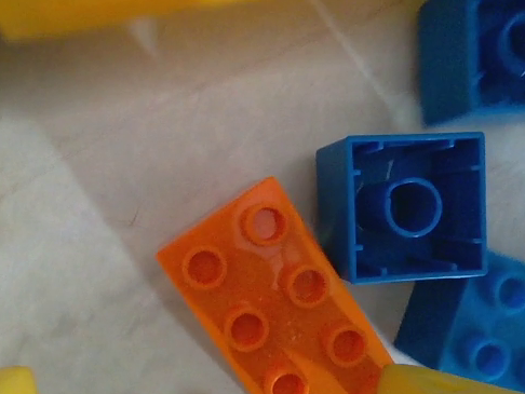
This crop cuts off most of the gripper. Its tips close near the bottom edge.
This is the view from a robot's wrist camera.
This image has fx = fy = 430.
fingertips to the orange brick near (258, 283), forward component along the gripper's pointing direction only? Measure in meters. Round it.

0.01 meters.

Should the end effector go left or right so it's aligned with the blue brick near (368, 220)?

Right.

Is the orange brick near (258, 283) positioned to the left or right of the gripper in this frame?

Right.

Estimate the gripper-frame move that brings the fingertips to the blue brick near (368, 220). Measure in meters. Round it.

0.04 meters right; 0.03 meters up; 0.02 meters forward.

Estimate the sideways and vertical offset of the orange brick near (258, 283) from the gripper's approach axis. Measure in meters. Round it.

0.01 meters right; 0.02 meters up.

